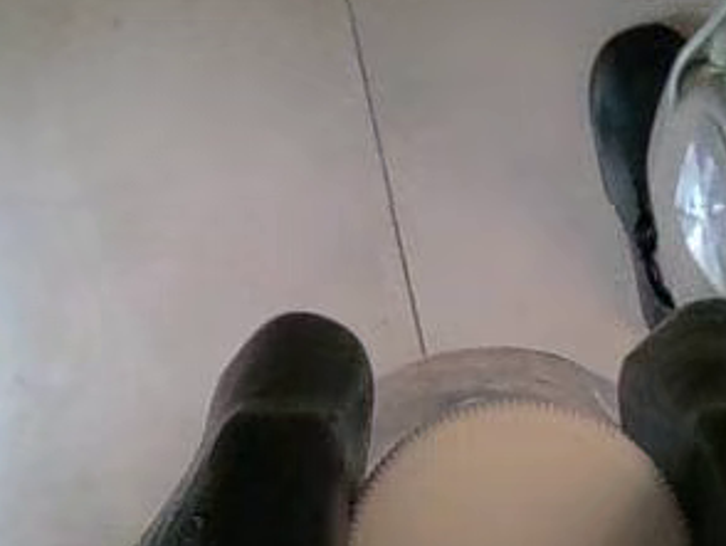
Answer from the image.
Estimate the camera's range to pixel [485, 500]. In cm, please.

About 7.7 cm.

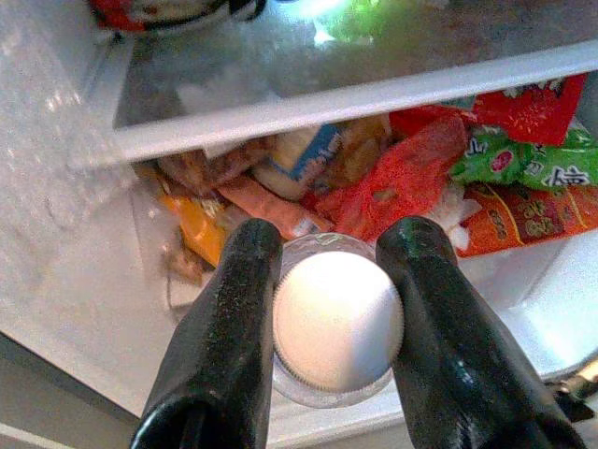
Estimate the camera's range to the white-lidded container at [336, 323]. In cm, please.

About 7.7 cm.

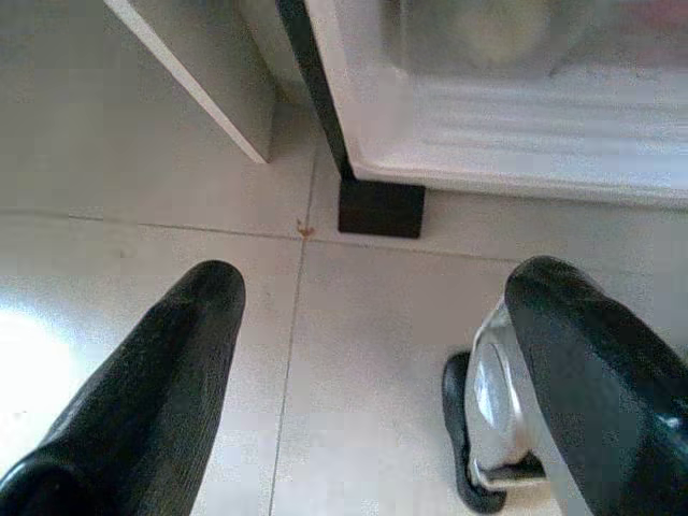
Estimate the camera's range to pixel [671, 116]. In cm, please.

About 46.7 cm.

